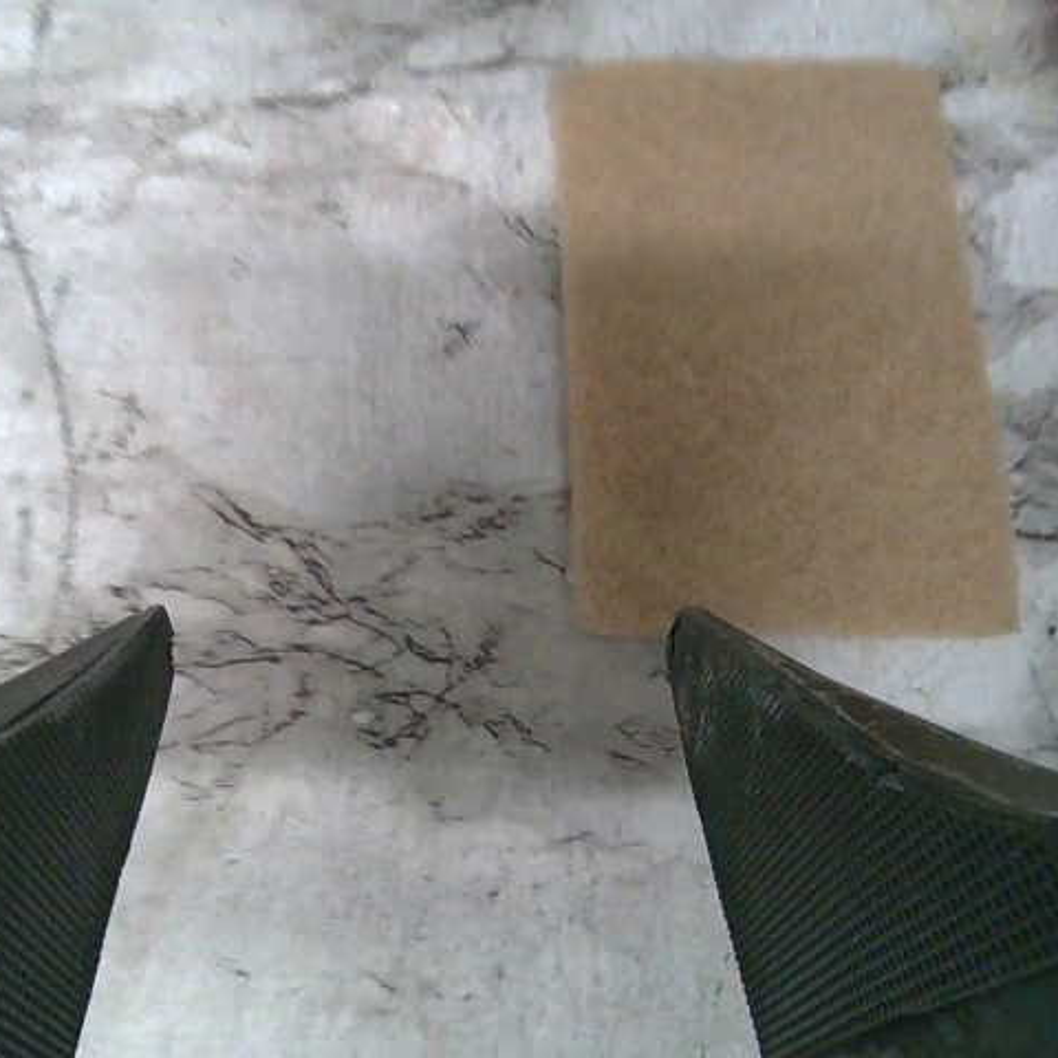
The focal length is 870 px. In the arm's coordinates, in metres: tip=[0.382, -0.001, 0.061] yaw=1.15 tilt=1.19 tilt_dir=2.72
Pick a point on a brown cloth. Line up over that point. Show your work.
Brown cloth: at (787, 441)
Going straight down, the gripper lands at: (409, 677)
Error right in the picture ≈ 0.087 m
Error up in the picture ≈ 0.051 m
Picture right, in the arm's axes = (cos(yaw), sin(yaw)) = (cos(1.15), sin(1.15)) = (0.408, 0.913)
Picture up, in the arm's axes = (-sin(yaw), cos(yaw)) = (-0.913, 0.408)
Move = error right × picture right + error up × picture up = 0.087 × (0.408, 0.913) + 0.051 × (-0.913, 0.408) = (-0.011, 0.100) m
Goal = tip + move = (0.382, -0.001) + (-0.011, 0.100) = (0.371, 0.099) m
Length of the move = √((-0.011)² + 0.100²) = 0.101 m
Lined up to begin with (within 0.02 m)? 0.101 ≥ 0.02, so no
